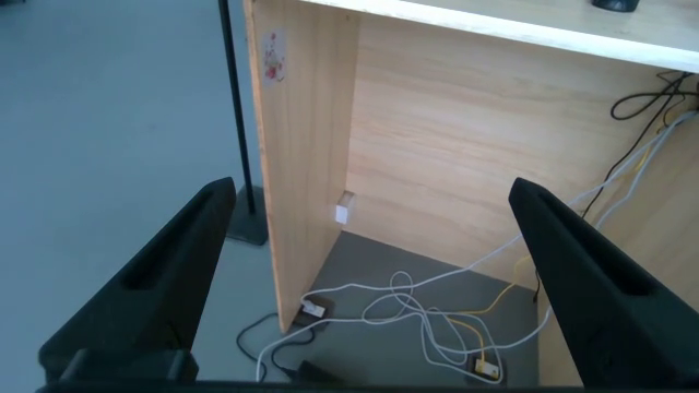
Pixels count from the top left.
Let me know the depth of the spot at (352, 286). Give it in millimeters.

1211 mm

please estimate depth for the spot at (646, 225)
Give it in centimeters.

77.9 cm

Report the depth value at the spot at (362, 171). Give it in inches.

45.9 in

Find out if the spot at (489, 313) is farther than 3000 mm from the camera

No

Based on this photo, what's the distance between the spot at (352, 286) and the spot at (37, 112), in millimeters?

1961 mm

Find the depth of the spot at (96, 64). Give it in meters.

2.247 m

